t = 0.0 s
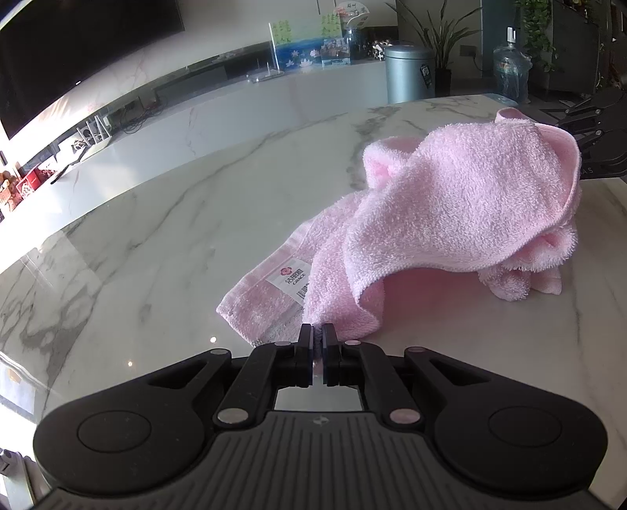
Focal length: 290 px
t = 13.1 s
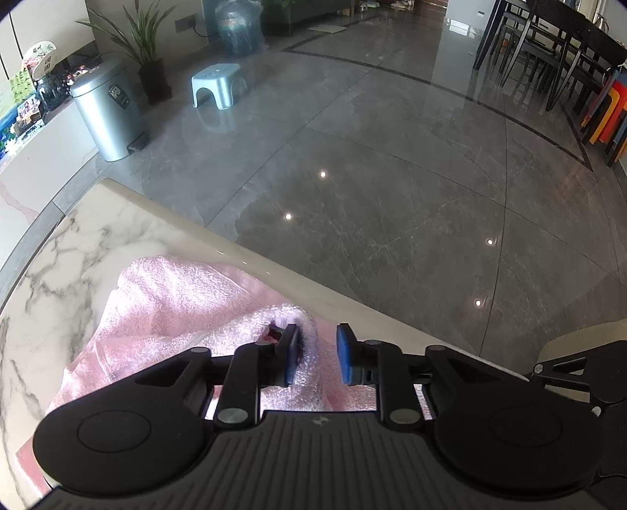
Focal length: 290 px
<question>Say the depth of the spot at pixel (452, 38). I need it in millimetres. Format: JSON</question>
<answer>{"estimate_mm": 2057}</answer>
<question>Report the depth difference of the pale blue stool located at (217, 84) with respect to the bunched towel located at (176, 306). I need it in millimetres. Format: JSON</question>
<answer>{"estimate_mm": 763}</answer>
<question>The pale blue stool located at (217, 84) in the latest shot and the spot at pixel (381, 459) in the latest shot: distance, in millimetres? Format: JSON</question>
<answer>{"estimate_mm": 1267}</answer>
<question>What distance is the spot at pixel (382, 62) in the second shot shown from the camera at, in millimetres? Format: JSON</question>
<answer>{"estimate_mm": 1400}</answer>
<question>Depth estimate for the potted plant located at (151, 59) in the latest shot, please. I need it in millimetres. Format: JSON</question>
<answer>{"estimate_mm": 972}</answer>
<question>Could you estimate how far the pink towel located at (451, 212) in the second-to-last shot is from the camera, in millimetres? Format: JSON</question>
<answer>{"estimate_mm": 150}</answer>
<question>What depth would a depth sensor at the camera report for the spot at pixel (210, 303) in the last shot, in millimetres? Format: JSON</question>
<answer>{"estimate_mm": 216}</answer>
